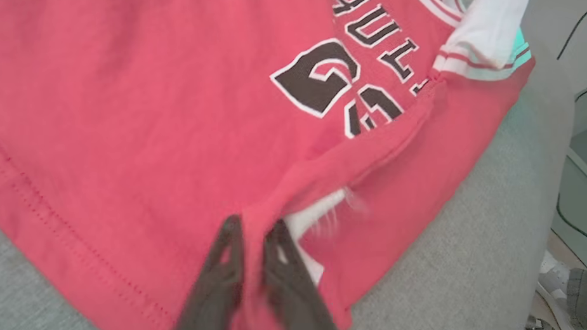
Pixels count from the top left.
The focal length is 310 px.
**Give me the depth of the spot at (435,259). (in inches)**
7.3

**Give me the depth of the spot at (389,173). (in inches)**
7.0

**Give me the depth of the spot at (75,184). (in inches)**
4.4

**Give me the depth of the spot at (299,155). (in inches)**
6.6

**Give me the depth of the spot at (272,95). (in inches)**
7.1

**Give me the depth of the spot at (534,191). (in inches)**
11.1

